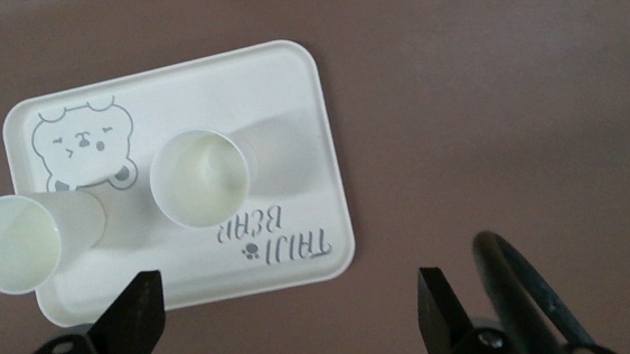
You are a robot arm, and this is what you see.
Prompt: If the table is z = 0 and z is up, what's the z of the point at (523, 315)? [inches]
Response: Around 11.8 inches.

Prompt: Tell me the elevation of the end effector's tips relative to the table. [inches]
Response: Around 9.4 inches.

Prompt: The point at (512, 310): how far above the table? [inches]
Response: Around 11.7 inches.

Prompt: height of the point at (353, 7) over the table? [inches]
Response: Around 0.0 inches.

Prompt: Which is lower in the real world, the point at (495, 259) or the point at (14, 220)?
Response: The point at (14, 220).

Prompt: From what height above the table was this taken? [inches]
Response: Around 15.8 inches.

